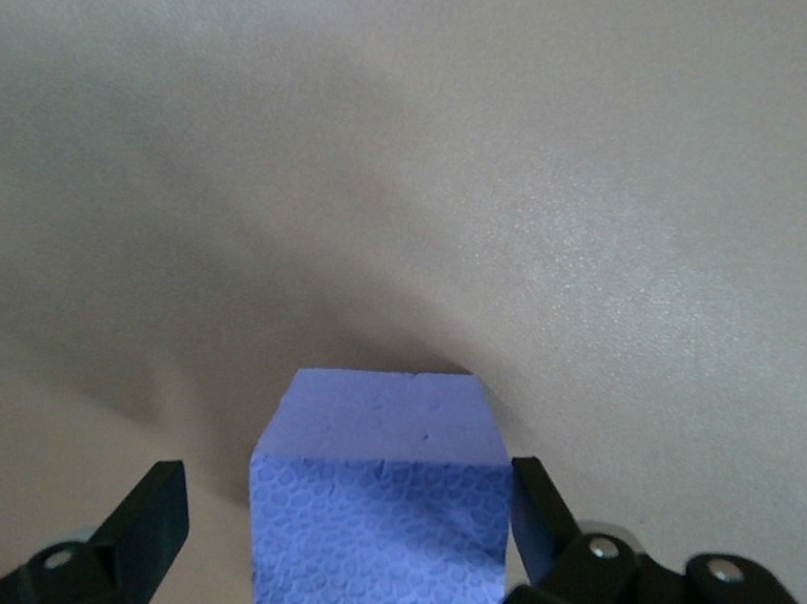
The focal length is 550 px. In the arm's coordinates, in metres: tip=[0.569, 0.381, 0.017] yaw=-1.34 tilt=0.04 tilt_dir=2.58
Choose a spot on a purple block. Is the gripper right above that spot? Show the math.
Purple block: at (382, 490)
Where the gripper would land: (348, 465)
Offset right in the picture: about 0.010 m
Offset up in the picture: about 0.013 m, after correcting for the viewing angle (in raw pixels, the point is below the landing spot)
Picture right, in the arm's axes = (cos(yaw), sin(yaw)) = (cos(-1.34), sin(-1.34)) = (0.229, -0.973)
Picture up, in the arm's axes = (-sin(yaw), cos(yaw)) = (0.973, 0.229)
Move = offset right * picture right + offset up * picture up = 0.010 * (0.229, -0.973) + 0.013 * (0.973, 0.229) = (0.015, -0.007) m
Target = tip + move = (0.569, 0.381) + (0.015, -0.007) = (0.584, 0.374) m
Length of the move = sqrt(0.015^2 + (-0.007)^2) = 0.017 m
Lined up (within 0.02 m)? 0.017 < 0.02, so yes
